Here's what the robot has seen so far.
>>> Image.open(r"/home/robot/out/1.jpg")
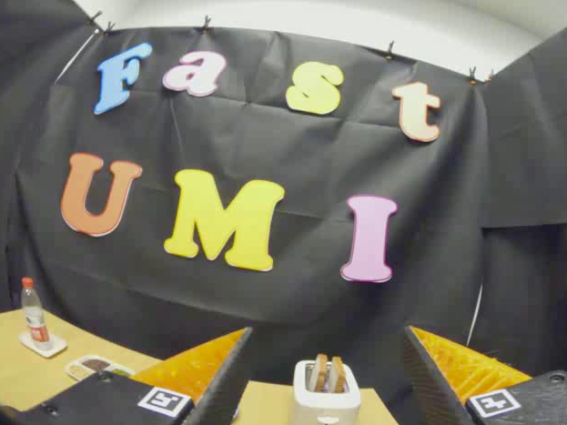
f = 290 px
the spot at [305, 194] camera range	90 centimeters
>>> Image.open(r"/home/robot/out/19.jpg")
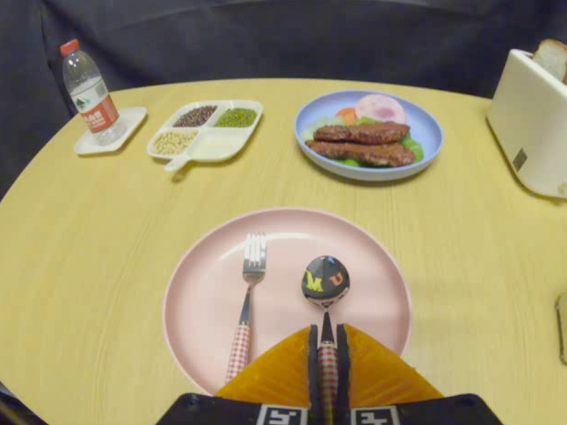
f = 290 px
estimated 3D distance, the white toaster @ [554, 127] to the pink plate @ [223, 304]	42 centimeters
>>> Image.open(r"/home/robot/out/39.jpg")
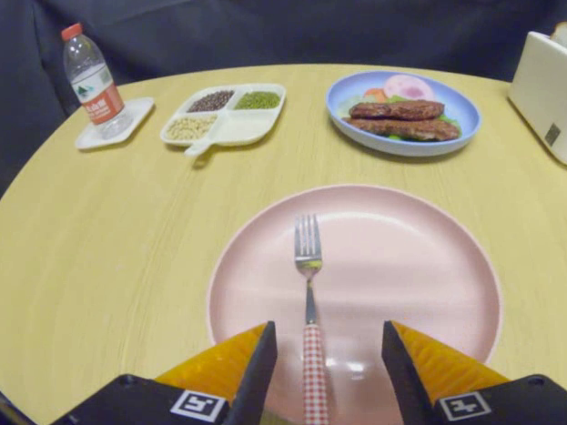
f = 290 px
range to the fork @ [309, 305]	19 centimeters
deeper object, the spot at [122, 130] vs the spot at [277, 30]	the spot at [277, 30]
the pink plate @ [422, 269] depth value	20 centimeters
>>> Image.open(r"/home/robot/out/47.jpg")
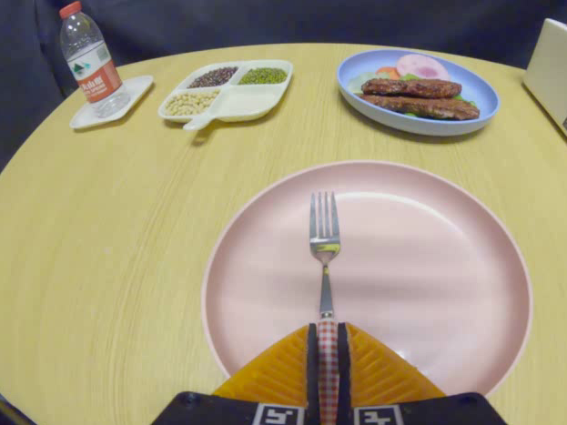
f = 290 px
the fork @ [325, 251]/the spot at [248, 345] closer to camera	the spot at [248, 345]
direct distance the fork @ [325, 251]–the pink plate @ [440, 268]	8 centimeters
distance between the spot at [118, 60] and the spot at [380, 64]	71 centimeters
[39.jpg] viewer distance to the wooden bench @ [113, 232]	29 centimeters
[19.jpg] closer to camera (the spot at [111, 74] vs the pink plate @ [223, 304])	the pink plate @ [223, 304]
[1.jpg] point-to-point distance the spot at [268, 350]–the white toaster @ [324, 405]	46 centimeters
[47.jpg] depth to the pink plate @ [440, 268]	17 centimeters
